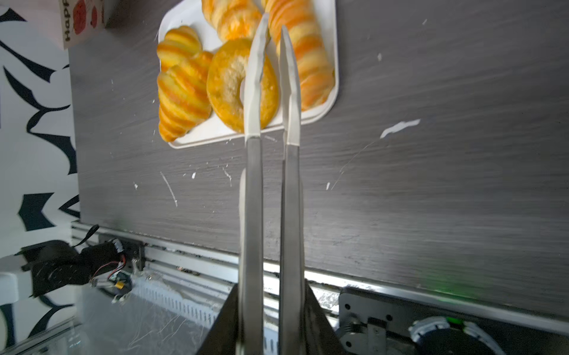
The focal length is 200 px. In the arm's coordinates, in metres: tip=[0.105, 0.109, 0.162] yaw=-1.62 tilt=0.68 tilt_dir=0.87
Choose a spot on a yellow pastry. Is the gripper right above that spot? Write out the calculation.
Yellow pastry: at (184, 110)
Where the gripper would land: (344, 216)
Offset right in the image: about -0.205 m
Offset up in the image: about 0.127 m
Image right, in the arm's axes = (cos(yaw), sin(yaw)) = (cos(-1.62), sin(-1.62)) = (-0.049, -0.999)
Image up, in the arm's axes = (-sin(yaw), cos(yaw)) = (0.999, -0.049)
Move = offset right * image right + offset up * image up = -0.205 * (-0.049, -0.999) + 0.127 * (0.999, -0.049) = (0.137, 0.199) m
Goal = tip + move = (0.105, 0.109) + (0.137, 0.199) = (0.242, 0.308) m
Distance to move = sqrt(0.137^2 + 0.199^2) = 0.242 m
Lined up (within 0.02 m)? 0.242 >= 0.02, so no
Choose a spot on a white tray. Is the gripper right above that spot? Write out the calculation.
White tray: at (210, 132)
Where the gripper would land: (344, 216)
Offset right in the image: about -0.205 m
Offset up in the image: about 0.104 m
Image right, in the arm's axes = (cos(yaw), sin(yaw)) = (cos(-1.62), sin(-1.62)) = (-0.049, -0.999)
Image up, in the arm's axes = (-sin(yaw), cos(yaw)) = (0.999, -0.049)
Move = offset right * image right + offset up * image up = -0.205 * (-0.049, -0.999) + 0.104 * (0.999, -0.049) = (0.114, 0.200) m
Goal = tip + move = (0.105, 0.109) + (0.114, 0.200) = (0.219, 0.309) m
Distance to move = sqrt(0.114^2 + 0.200^2) = 0.230 m
Lined up (within 0.02 m)? 0.230 >= 0.02, so no
